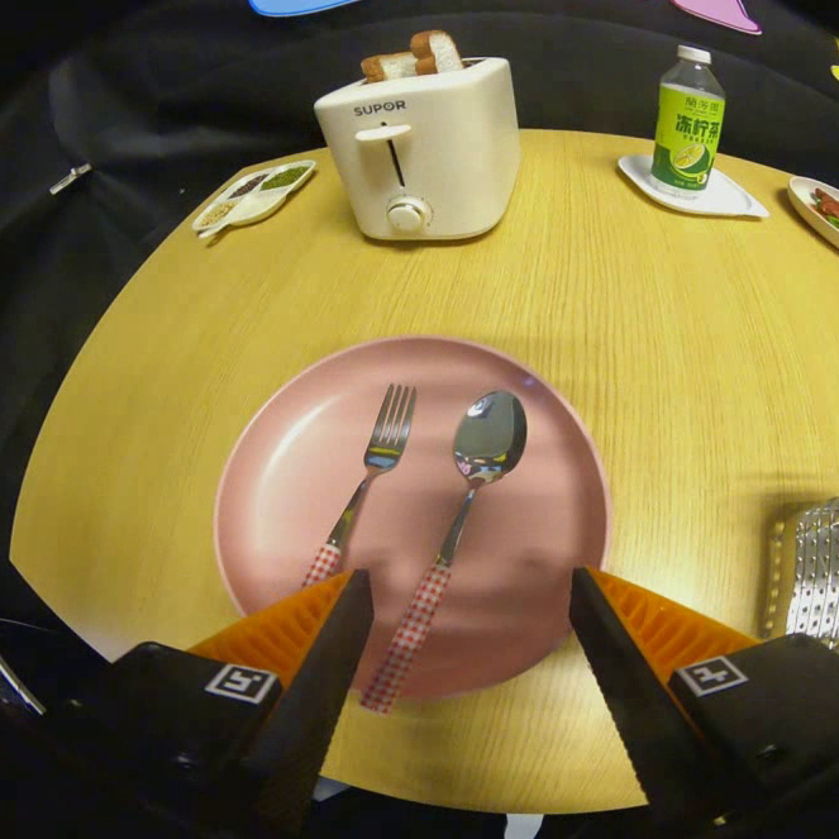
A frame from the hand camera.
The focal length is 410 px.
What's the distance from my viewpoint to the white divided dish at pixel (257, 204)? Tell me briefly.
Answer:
392 mm from the camera.
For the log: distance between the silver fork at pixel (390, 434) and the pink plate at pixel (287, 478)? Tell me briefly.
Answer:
I'd say 66 mm.
